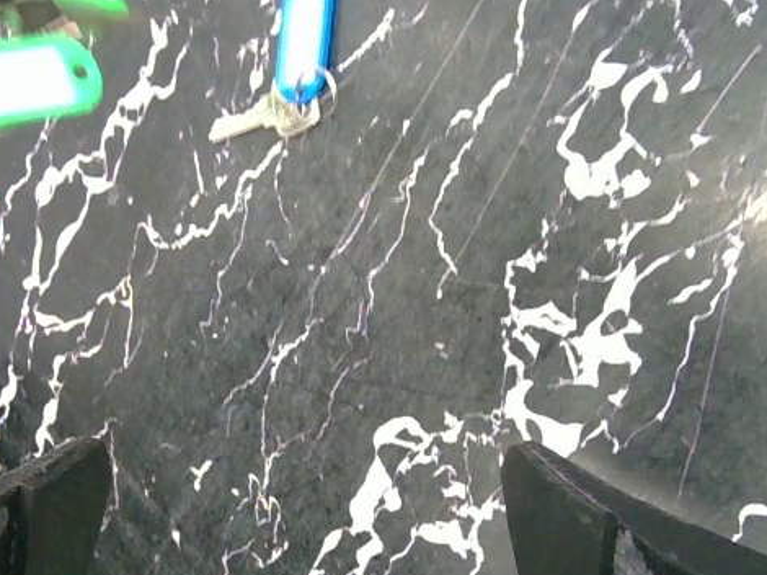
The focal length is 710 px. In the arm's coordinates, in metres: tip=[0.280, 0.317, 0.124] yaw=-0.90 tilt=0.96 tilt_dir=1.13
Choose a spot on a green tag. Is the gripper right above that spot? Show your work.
Green tag: pixel (13, 82)
Going straight down, the gripper lands at: (480, 409)
Offset right in the image ≈ -0.084 m
Offset up in the image ≈ 0.091 m
Image right, in the arm's axes = (cos(yaw), sin(yaw)) = (cos(-0.90), sin(-0.90)) = (0.622, -0.783)
Image up, in the arm's axes = (-sin(yaw), cos(yaw)) = (0.783, 0.622)
Move = offset right × image right + offset up × image up = -0.084 × (0.622, -0.783) + 0.091 × (0.783, 0.622) = (0.019, 0.122) m
Goal = tip + move = (0.280, 0.317) + (0.019, 0.122) = (0.299, 0.439) m
Distance to move = √(0.019² + 0.122²) = 0.123 m
Lined up (within 0.02 m)? 0.123 ≥ 0.02, so no
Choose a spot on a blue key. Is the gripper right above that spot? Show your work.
Blue key: pixel (305, 77)
Going straight down, the gripper lands at: (480, 409)
Offset right in the image ≈ -0.063 m
Offset up in the image ≈ 0.119 m
Image right, in the arm's axes = (cos(yaw), sin(yaw)) = (cos(-0.90), sin(-0.90)) = (0.622, -0.783)
Image up, in the arm's axes = (-sin(yaw), cos(yaw)) = (0.783, 0.622)
Move = offset right × image right + offset up × image up = -0.063 × (0.622, -0.783) + 0.119 × (0.783, 0.622) = (0.054, 0.123) m
Goal = tip + move = (0.280, 0.317) + (0.054, 0.123) = (0.334, 0.440) m
Distance to move = √(0.054² + 0.123²) = 0.134 m
Lined up (within 0.02 m)? 0.134 ≥ 0.02, so no
